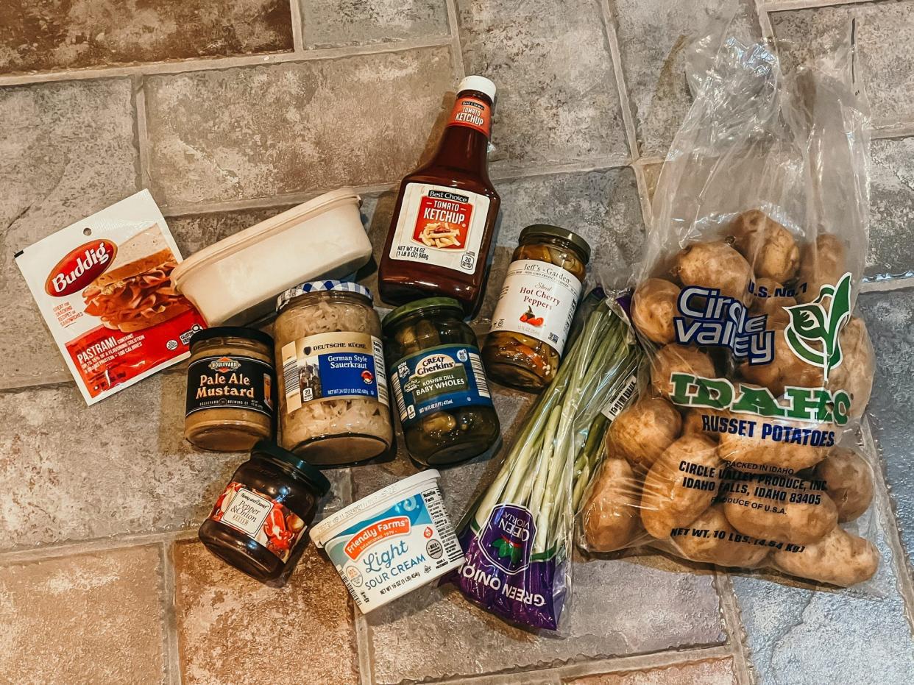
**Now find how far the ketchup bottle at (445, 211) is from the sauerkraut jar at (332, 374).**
About 17.5 cm

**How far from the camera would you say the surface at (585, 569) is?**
About 93.3 cm

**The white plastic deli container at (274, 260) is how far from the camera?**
About 93.0 cm

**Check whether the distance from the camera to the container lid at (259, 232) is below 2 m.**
Yes

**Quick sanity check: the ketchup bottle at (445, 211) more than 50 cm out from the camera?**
Yes

